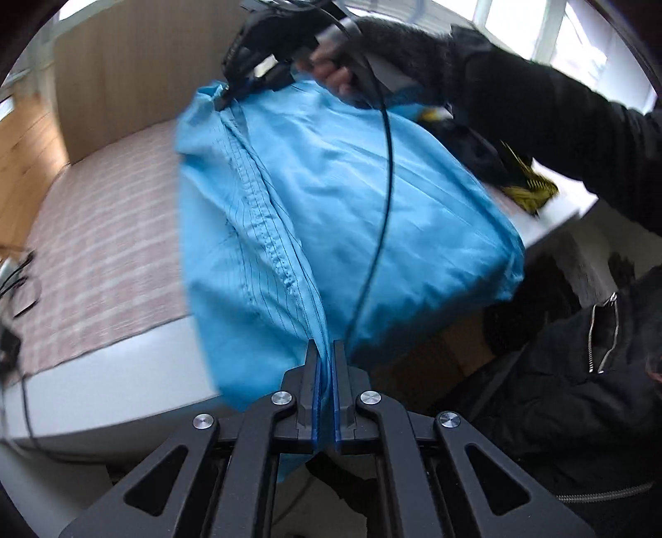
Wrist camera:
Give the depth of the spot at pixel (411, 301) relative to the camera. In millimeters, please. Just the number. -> 238
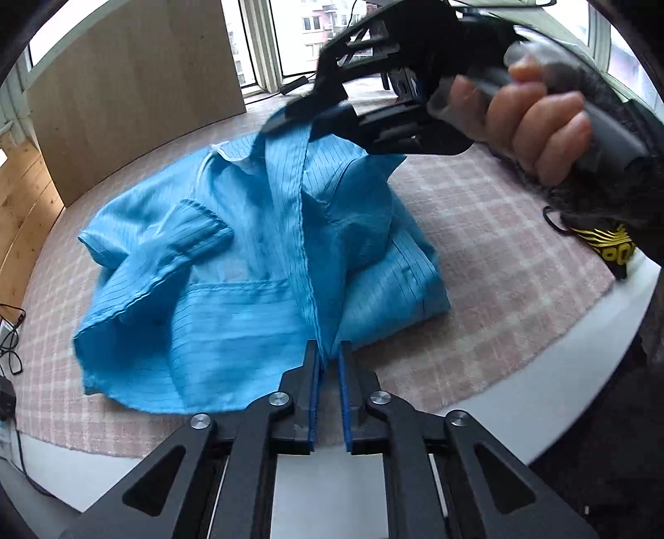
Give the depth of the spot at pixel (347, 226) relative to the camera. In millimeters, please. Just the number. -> 147
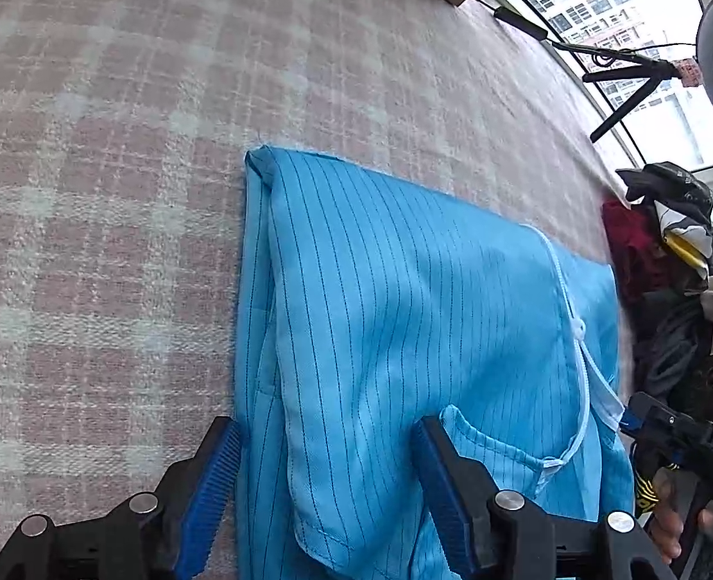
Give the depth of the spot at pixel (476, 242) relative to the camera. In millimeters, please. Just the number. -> 145
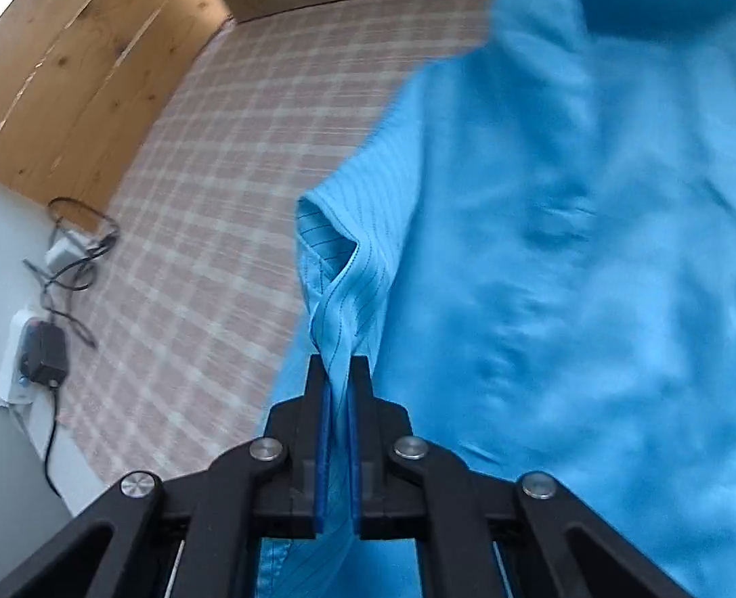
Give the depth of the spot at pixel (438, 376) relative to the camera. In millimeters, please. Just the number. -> 182
